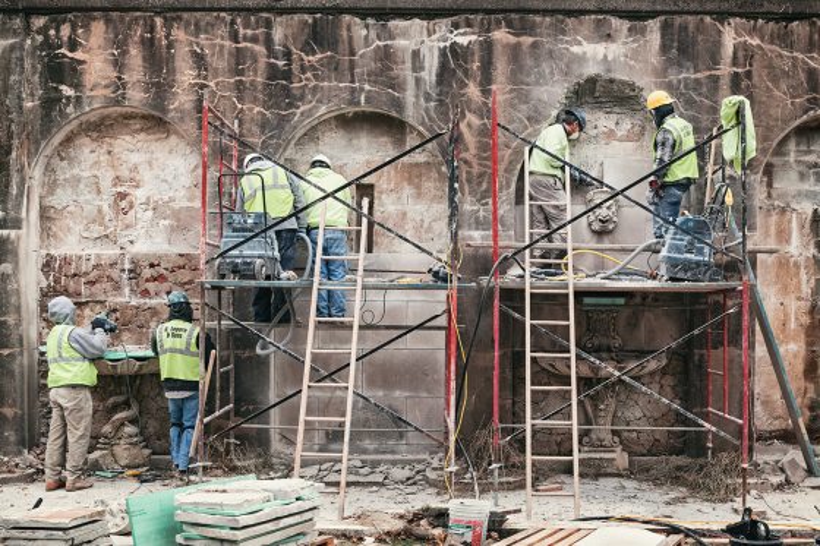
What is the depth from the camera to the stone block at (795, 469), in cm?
1039.5
